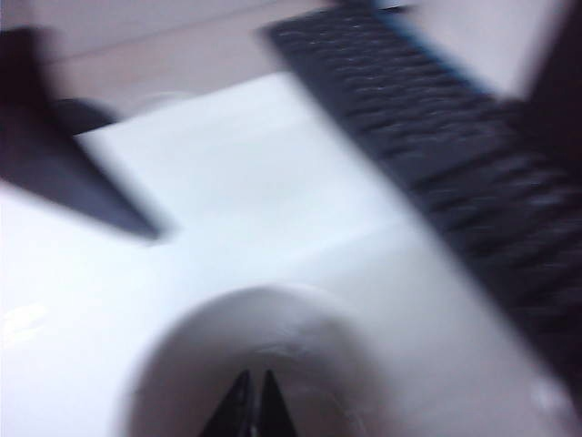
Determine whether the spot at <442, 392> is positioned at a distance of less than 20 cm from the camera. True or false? false
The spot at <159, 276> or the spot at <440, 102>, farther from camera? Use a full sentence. Comparing the spot at <440, 102> and the spot at <159, 276>, the more distant object is the spot at <440, 102>.
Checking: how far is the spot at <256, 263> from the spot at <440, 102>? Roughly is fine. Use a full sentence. The estimated distance from the spot at <440, 102> to the spot at <256, 263> is 22 cm.
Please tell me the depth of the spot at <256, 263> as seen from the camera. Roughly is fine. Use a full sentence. The estimated depth of the spot at <256, 263> from the camera is 31 cm.
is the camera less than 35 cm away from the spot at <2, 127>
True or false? true
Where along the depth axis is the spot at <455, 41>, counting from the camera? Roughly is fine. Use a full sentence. The spot at <455, 41> has a depth from the camera of 53 cm.
